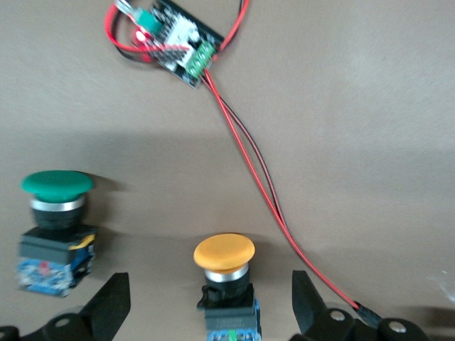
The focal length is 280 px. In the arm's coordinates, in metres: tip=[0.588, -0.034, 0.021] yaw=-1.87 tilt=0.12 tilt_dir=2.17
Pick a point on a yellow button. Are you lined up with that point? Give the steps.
Yellow button: at (225, 285)
Where the gripper would land: (213, 272)
Offset right in the image ≈ 0.007 m
Offset up in the image ≈ -0.008 m
Image right, in the arm's axes = (cos(yaw), sin(yaw)) = (cos(-1.87), sin(-1.87)) = (-0.295, -0.956)
Image up, in the arm's axes = (-sin(yaw), cos(yaw)) = (0.956, -0.295)
Move = offset right × image right + offset up × image up = 0.007 × (-0.295, -0.956) + (-0.008) × (0.956, -0.295) = (-0.010, -0.004) m
New position = tip + move = (0.588, -0.034) + (-0.010, -0.004) = (0.578, -0.038) m
Distance to move = √((-0.010)² + (-0.004)²) = 0.011 m
Lined up (within 0.02 m)? 0.011 < 0.02, so yes
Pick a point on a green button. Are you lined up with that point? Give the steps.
Green button: at (56, 230)
Where the gripper would land: (213, 272)
Offset right in the image ≈ -0.104 m
Offset up in the image ≈ 0.024 m
Image right, in the arm's axes = (cos(yaw), sin(yaw)) = (cos(-1.87), sin(-1.87)) = (-0.295, -0.956)
Image up, in the arm's axes = (-sin(yaw), cos(yaw)) = (0.956, -0.295)
Move = offset right × image right + offset up × image up = -0.104 × (-0.295, -0.956) + 0.024 × (0.956, -0.295) = (0.054, 0.092) m
New position = tip + move = (0.588, -0.034) + (0.054, 0.092) = (0.642, 0.058) m
Distance to move = √(0.054² + 0.092²) = 0.107 m
Lined up (within 0.02 m)? 0.107 ≥ 0.02, so no
